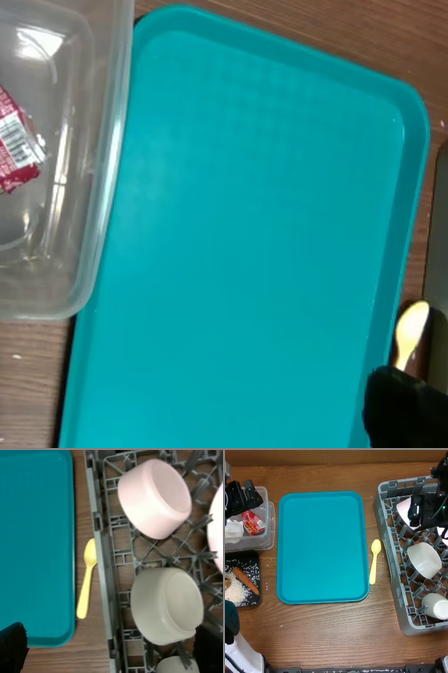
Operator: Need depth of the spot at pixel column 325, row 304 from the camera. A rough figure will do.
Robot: 0.43 m
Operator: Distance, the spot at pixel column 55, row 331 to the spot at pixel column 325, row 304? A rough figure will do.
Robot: 0.24 m
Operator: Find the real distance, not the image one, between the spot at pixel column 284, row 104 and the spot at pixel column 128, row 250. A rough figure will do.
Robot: 0.18 m
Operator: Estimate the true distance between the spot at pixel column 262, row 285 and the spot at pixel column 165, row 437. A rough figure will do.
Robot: 0.15 m
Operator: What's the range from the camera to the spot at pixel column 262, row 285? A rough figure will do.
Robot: 0.39 m
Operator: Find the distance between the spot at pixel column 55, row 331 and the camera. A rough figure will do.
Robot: 0.31 m
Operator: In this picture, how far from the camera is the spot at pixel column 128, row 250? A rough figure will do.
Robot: 0.33 m
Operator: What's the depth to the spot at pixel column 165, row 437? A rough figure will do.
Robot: 0.36 m
